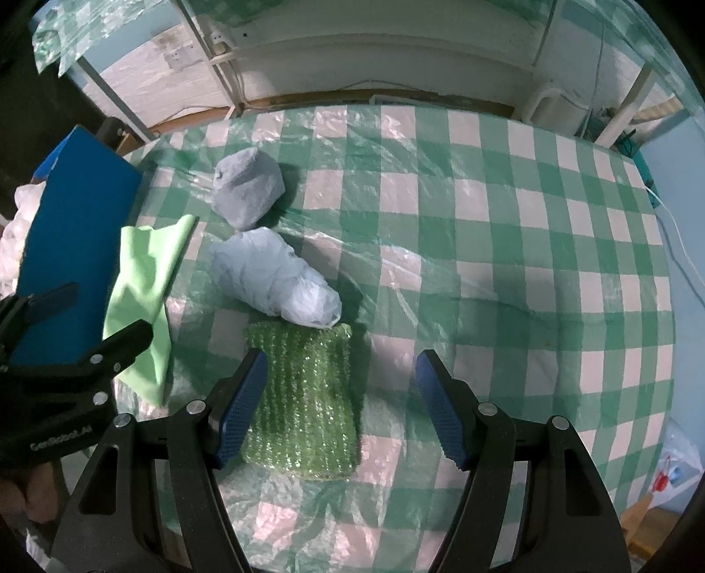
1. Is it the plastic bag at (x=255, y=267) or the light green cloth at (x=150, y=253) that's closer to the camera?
The plastic bag.
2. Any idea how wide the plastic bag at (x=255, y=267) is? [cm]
4.1 cm.
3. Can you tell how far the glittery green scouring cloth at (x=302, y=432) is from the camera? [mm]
150 mm.
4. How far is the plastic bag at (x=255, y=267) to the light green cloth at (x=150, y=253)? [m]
0.127 m.
